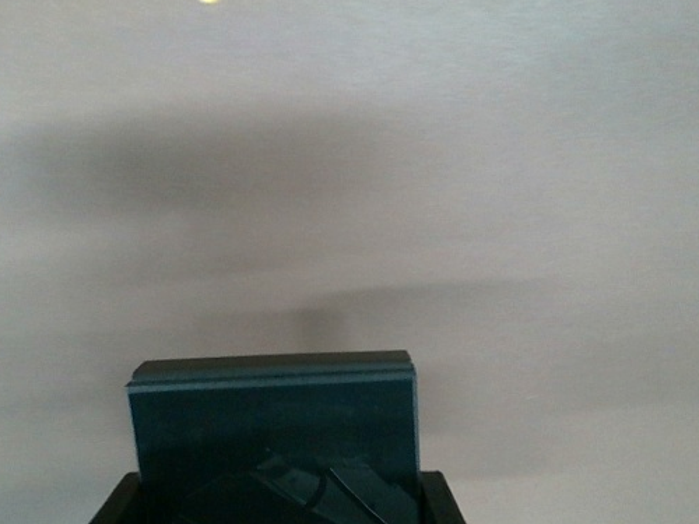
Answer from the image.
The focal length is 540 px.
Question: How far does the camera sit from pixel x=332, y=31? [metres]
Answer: 0.169

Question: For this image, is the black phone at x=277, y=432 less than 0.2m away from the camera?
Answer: Yep.

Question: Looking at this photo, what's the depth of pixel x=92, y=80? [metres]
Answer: 0.171

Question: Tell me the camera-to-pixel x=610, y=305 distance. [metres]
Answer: 0.200

